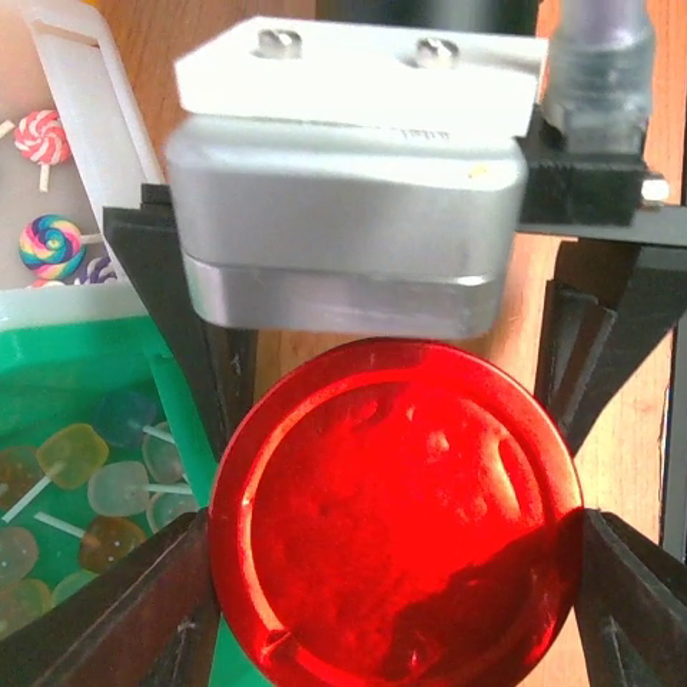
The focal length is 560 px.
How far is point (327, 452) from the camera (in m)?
0.092
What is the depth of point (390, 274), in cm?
7.1
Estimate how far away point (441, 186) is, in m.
0.062
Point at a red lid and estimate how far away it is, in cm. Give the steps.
Location: (395, 508)
Endpoints: (211, 513), (580, 513)
Size in pixels = 580 - 211 = 369 px
True size ≈ 6.0 cm
Distance = focal length · true size / size in pixels = 560 · 6.0 / 369 = 9.1 cm
